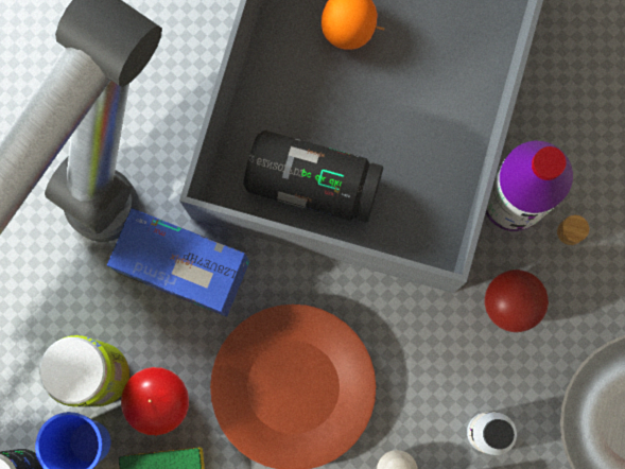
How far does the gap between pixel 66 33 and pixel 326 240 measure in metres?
0.357

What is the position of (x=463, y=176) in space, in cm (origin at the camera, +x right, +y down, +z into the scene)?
(16.6, -6.4, 135.9)

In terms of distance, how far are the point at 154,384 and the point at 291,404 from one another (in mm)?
154

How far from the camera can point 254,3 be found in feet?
4.365

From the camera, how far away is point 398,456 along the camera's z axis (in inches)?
50.51

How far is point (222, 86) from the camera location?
1.270 meters

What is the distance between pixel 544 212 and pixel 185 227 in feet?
1.289

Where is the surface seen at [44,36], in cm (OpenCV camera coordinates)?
(-30.6, -22.5, 138.7)

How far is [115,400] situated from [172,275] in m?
0.161

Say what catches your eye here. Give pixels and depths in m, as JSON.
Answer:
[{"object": "cup", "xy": [71, 445], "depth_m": 1.318}, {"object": "bottle", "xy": [491, 433], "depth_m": 1.236}]

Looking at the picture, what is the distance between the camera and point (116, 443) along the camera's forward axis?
4.339ft

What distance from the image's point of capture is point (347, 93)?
1.373 m

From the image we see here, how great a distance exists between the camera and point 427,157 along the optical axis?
136.2 centimetres

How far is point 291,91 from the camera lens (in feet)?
4.506

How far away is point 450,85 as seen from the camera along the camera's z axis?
1374mm
